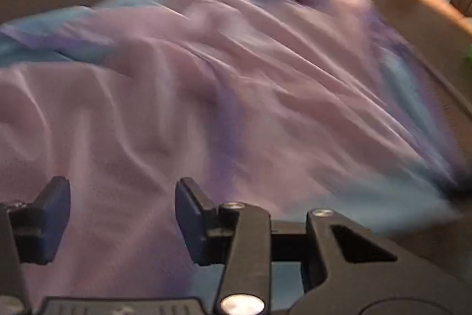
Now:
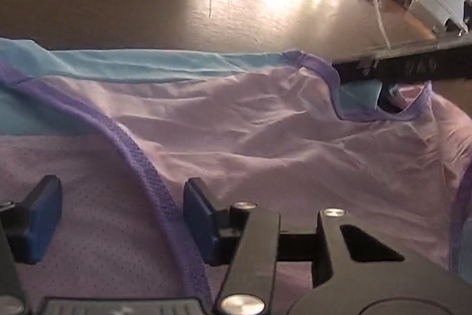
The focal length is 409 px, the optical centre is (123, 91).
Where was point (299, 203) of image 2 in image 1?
[272, 96]
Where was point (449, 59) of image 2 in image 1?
moved
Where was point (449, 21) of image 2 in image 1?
out of view
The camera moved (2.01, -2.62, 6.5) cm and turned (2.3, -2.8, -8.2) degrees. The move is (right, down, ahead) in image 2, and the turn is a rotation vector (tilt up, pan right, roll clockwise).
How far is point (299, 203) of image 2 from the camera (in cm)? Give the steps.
Same point in image 1: (272, 96)
Lens distortion: too large to triangulate
Estimated depth ≈ 17.8 cm
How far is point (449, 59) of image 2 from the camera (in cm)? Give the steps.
Same point in image 1: it moved, so can't triangulate
Estimated depth ≈ 17.3 cm
